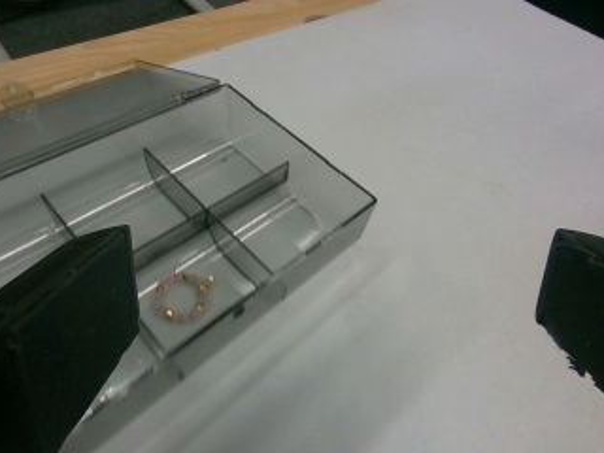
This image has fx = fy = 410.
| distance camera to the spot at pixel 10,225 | 8 in |
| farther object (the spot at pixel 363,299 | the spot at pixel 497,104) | the spot at pixel 497,104 |
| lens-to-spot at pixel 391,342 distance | 8 in |
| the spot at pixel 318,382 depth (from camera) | 8 in |
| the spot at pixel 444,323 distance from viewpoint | 9 in |
